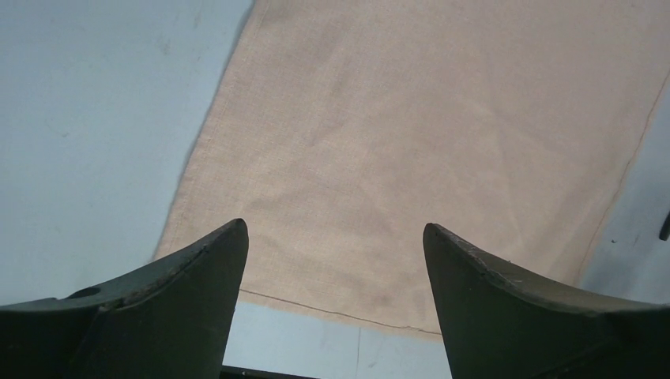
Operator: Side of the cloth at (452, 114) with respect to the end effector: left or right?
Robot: Hmm, right.
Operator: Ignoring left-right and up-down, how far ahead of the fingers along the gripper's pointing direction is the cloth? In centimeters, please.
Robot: About 19.0 centimeters.
